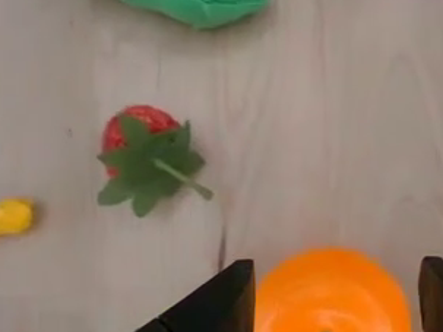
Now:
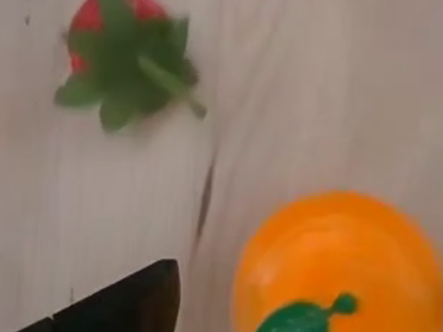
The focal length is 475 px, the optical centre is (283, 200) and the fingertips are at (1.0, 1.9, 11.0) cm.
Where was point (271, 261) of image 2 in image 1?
[272, 311]
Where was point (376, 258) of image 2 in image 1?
[346, 303]
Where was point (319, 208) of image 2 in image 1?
[305, 265]
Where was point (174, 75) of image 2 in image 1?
[183, 168]
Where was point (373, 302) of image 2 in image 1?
out of view
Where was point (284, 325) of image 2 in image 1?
out of view
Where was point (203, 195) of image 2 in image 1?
[219, 254]
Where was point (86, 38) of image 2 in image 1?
[115, 153]
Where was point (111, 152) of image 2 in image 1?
[144, 228]
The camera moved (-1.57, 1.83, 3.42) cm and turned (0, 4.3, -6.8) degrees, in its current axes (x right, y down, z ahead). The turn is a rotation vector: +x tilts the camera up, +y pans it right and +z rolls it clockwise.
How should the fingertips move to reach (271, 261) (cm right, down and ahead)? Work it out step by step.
Same point in image 1: (272, 311)
Lens distortion: small
Corrected for the turn = (272, 311) rotated by (0, -4.3, 6.8) degrees = (223, 307)
Disparity in x = 223 - 271 = -48 px
Pixels from centre = 223 - 283 = -60 px
Depth = (focal length * move right - pixels from centre * move ahead) / disparity = (475 * (-1.57) - (-60) * 3.42) / (-48) = (-745.75 - (-205.2)) / (-48) = -540.55 / (-48) = 11.3 cm
Right of the camera = (x - centre x) * depth / focal length = (271 - 283) * 11.3 / 475 = -0.3 cm
Down from the camera = (y - centre y) * depth / focal length = (261 - 200) * 11.3 / 475 = 1.5 cm
From the fingertips = (right, down, depth) - fingertips = (-0.3, 1.5, 11.3) - (1.0, 1.9, 11.0) = (-1.3, -0.4, 0.3) cm
Between the fingers? yes
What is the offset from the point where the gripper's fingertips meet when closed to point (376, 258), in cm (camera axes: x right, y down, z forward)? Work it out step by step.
Same point in image 1: (346, 303)
Lens distortion: small
Corrected for the turn = (346, 303) rotated by (0, -4.3, 6.8) degrees = (298, 307)
Disparity in x = 298 - 376 = -78 px
Pixels from centre = 298 - 283 = 15 px
Depth = (focal length * move right - pixels from centre * move ahead) / disparity = (475 * (-1.57) - 15 * 3.42) / (-78) = (-745.75 - 51.3) / (-78) = -797.05 / (-78) = 10.2 cm
Right of the camera = (x - centre x) * depth / focal length = (376 - 283) * 10.2 / 475 = 2.0 cm
Down from the camera = (y - centre y) * depth / focal length = (258 - 200) * 10.2 / 475 = 1.2 cm
From the fingertips = (right, down, depth) - fingertips = (2.0, 1.2, 10.2) - (1.0, 1.9, 11.0) = (1.0, -0.7, -0.8) cm
Between the fingers? yes
